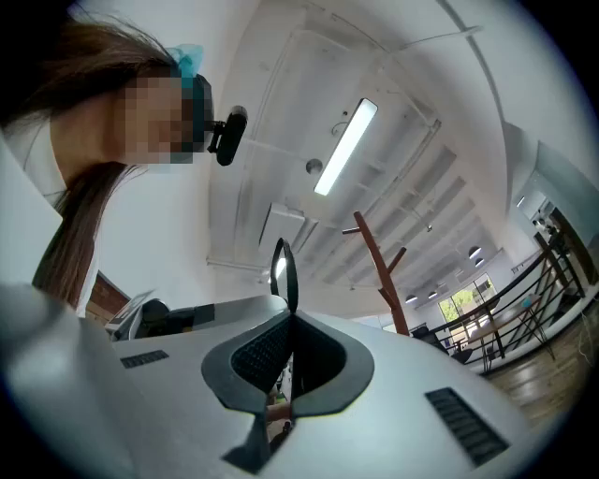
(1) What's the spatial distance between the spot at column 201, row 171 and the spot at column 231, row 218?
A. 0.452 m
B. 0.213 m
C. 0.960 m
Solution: C.
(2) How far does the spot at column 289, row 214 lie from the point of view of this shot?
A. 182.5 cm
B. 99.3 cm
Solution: A.
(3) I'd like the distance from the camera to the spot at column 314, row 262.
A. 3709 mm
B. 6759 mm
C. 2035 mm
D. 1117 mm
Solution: A.
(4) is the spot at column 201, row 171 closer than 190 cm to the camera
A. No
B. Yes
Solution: B.
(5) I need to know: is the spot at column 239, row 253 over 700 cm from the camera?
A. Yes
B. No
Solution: B.
